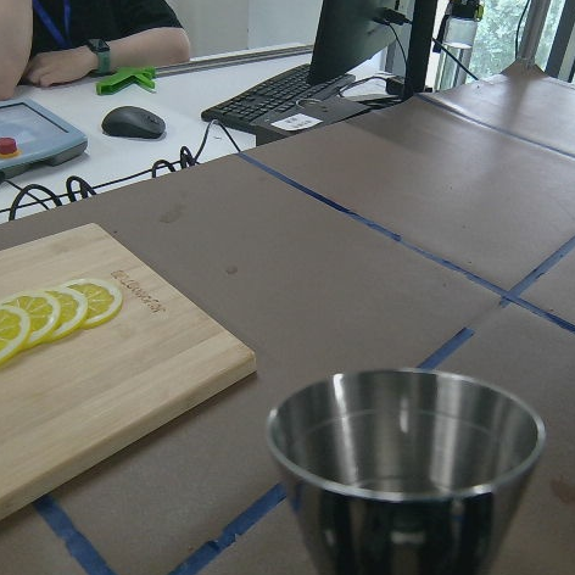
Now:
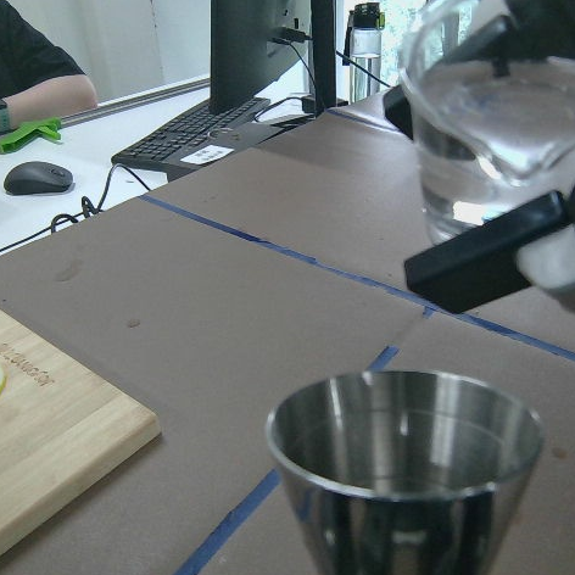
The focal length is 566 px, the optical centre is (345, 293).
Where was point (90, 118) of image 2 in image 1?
[183, 72]
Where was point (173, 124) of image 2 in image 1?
[261, 88]
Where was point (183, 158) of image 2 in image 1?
[273, 123]
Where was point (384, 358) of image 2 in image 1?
[460, 338]
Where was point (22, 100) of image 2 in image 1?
[122, 45]
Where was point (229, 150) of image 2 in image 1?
[317, 121]
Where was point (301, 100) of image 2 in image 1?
[386, 81]
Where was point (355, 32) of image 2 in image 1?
[451, 20]
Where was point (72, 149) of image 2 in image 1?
[164, 99]
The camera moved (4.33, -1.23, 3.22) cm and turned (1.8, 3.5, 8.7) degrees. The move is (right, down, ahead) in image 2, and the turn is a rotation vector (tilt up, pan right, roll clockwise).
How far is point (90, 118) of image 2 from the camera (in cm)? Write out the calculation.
Same point in image 1: (183, 72)
Lens distortion: small
Without the rotation = (183, 72) rotated by (-1.8, -3.5, -8.7) degrees = (116, 118)
Disparity in x = 116 - 90 = 26 px
Pixels from centre = 116 - 345 = -229 px
Depth = (focal length · move right - pixels from centre · move ahead) / disparity = (566 · 4.33 - (-229) · 3.22) / 26 = (2450.78 - (-737.38)) / 26 = 3188.16 / 26 = 122.6 cm
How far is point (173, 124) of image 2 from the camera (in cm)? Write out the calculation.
Same point in image 1: (261, 88)
Lens distortion: small
Without the rotation = (261, 88) rotated by (-1.8, -3.5, -8.7) degrees = (198, 123)
Disparity in x = 198 - 173 = 25 px
Pixels from centre = 198 - 345 = -147 px
Depth = (focal length · move right - pixels from centre · move ahead) / disparity = (566 · 4.33 - (-147) · 3.22) / 25 = (2450.78 - (-473.34)) / 25 = 2924.12 / 25 = 117.0 cm
